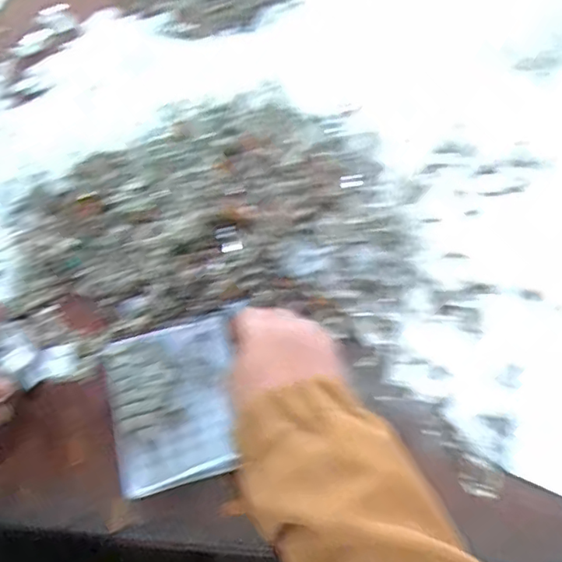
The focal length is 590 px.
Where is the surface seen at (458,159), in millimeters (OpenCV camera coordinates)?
(190, -130, 627)

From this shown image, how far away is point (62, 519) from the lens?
0.408m

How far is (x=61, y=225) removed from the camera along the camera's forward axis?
522mm

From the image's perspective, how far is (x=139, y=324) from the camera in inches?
19.12

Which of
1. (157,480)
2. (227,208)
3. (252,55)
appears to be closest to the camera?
(157,480)

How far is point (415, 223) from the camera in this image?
54.3cm

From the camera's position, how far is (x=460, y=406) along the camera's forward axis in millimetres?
443

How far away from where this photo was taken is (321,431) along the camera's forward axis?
0.331m

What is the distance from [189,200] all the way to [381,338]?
0.188m

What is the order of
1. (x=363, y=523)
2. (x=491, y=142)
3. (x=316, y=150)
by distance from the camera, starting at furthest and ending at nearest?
(x=491, y=142)
(x=316, y=150)
(x=363, y=523)

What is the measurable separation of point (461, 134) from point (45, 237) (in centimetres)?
44.8

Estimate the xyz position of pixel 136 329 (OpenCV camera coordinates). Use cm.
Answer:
(-12.0, 4.0, 48.6)

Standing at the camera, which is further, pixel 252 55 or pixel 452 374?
pixel 252 55

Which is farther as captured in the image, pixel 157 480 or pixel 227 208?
pixel 227 208

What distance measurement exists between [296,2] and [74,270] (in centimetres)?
57.9

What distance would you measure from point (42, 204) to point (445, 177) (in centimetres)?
39.8

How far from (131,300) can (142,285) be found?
0.064 ft

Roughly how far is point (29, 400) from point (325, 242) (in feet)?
0.864

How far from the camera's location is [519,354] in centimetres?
46.9

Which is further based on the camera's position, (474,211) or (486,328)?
(474,211)

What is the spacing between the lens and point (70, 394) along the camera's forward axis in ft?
1.469

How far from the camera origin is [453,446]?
1.398 feet

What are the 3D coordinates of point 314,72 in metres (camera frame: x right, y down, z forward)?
(0.053, -0.330, 0.925)
